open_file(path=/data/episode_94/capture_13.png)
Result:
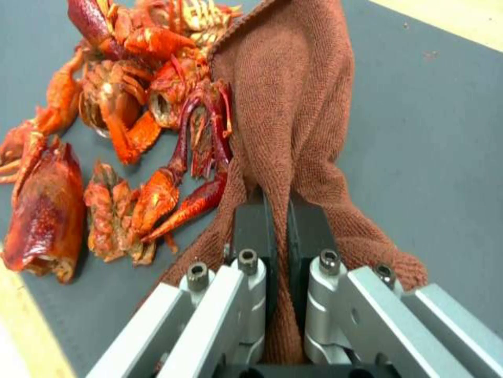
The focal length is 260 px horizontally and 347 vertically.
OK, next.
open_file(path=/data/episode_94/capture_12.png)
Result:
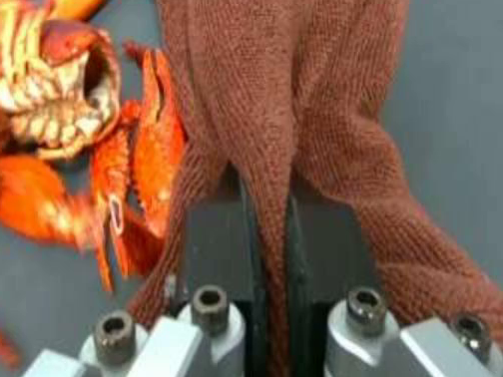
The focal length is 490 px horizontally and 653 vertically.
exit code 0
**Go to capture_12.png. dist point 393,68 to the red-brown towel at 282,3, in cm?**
The distance is about 3.9cm.

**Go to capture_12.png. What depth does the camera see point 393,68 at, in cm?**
The depth is 15.6cm.

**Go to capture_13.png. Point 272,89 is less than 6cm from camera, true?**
no

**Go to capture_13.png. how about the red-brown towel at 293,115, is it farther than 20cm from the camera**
no

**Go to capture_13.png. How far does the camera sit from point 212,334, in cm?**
Somewhere near 6.1cm.

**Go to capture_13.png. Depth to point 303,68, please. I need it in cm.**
15.7cm or so.

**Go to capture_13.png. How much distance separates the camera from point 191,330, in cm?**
Close to 6.3cm.

